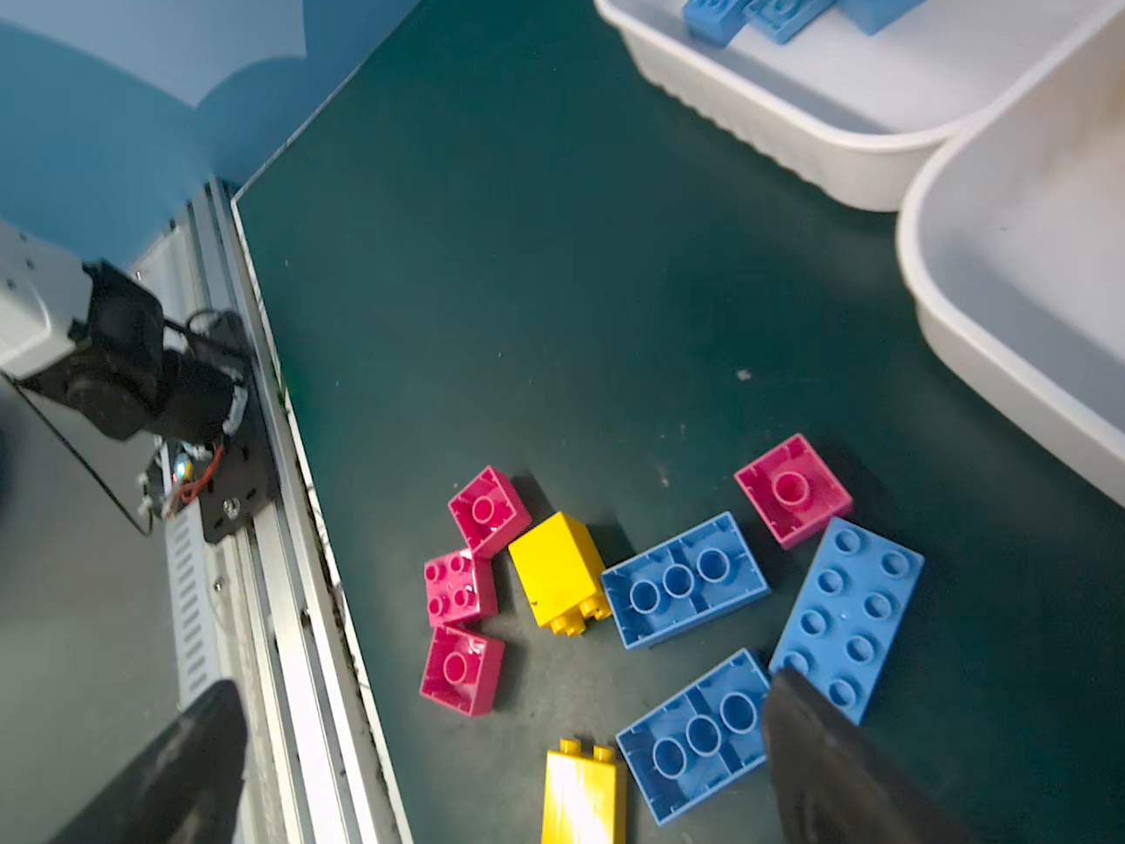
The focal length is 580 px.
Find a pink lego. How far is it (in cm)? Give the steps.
Pixel: (797, 495)
Opposite edges: (760, 514), (827, 468)
Size in pixels = √((827 − 760)² + (514 − 468)²) = 81 px
Physical size ≈ 3.4 cm
Depth = focal length × physical size / size in pixels = 580 × 3.4 / 81 = 24.3 cm
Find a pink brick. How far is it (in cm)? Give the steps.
Pixel: (461, 669)
Opposite edges: (425, 663), (497, 680)
Size in pixels = √((497 − 425)² + (680 − 663)²) = 74 px
Physical size ≈ 3.8 cm
Depth = focal length × physical size / size in pixels = 580 × 3.8 / 74 = 29.8 cm
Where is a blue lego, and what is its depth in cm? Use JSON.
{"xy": [861, 582], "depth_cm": 22.0}
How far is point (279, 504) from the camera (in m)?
0.422
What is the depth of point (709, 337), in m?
0.304
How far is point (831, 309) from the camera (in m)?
0.279
